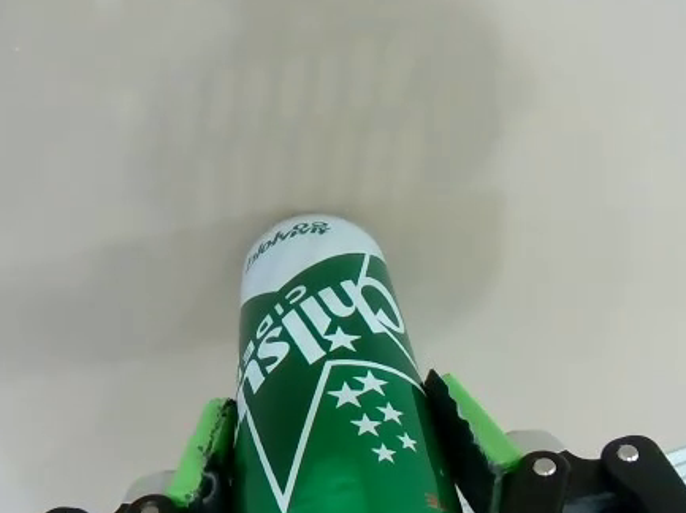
Prompt: Give the depth of point x=178, y=103 relative to the camera. [inches]
Response: 7.0 inches

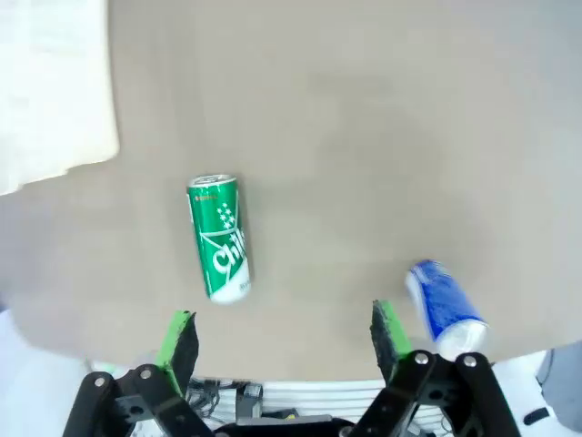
Prompt: Give the depth of point x=97, y=269 relative to the camera. [inches]
Response: 15.4 inches

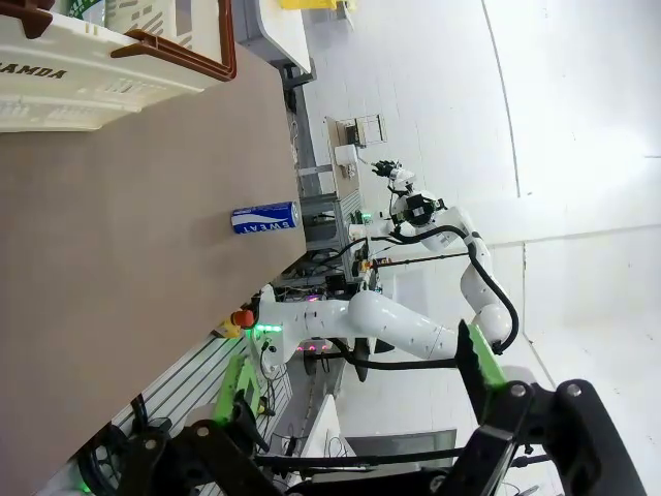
Prompt: Give the depth of point x=313, y=373 relative to the camera. [inches]
Response: 150.9 inches

